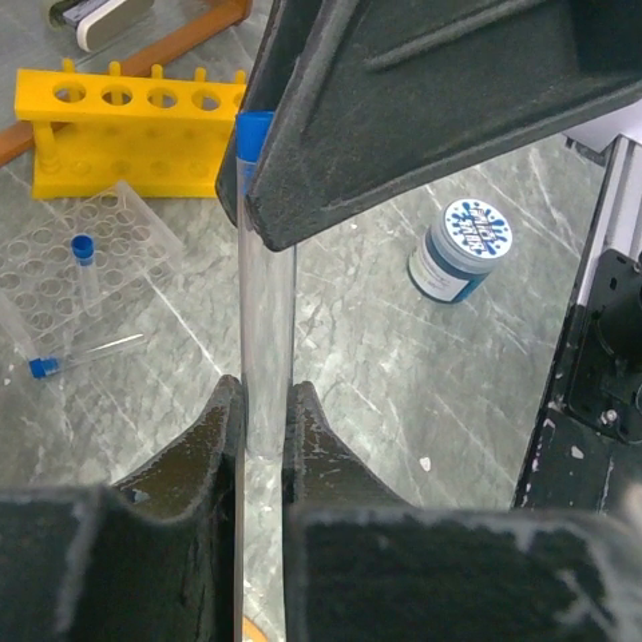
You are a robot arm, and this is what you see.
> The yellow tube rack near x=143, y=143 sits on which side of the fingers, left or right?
left
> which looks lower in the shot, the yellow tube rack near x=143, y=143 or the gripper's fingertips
the gripper's fingertips
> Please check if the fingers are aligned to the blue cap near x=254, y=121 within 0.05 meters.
no
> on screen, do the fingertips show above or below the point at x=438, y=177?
below
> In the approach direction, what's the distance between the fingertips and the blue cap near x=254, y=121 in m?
~0.019 meters
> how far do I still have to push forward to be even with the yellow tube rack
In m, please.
~0.326 meters
